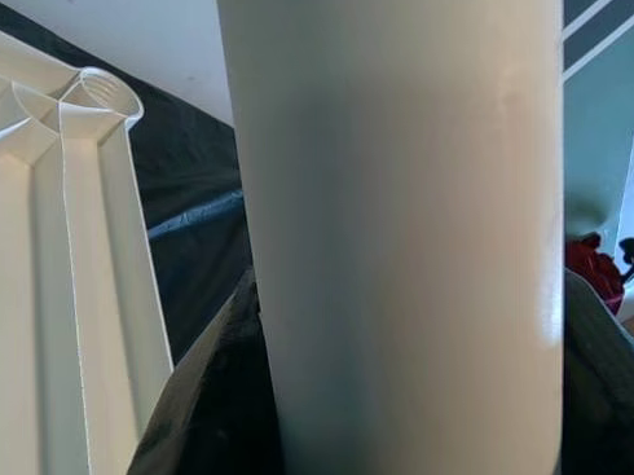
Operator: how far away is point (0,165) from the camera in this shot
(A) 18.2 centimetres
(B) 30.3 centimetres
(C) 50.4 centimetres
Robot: B
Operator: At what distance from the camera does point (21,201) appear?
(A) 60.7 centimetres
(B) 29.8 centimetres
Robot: B
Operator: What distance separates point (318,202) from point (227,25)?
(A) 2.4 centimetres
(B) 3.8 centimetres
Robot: A
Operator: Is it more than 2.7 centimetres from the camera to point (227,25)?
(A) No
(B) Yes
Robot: B
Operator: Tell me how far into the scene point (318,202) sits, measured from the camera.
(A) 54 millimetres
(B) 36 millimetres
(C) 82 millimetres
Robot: A
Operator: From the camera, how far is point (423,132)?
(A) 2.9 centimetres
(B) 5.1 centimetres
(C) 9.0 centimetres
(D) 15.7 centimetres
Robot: B
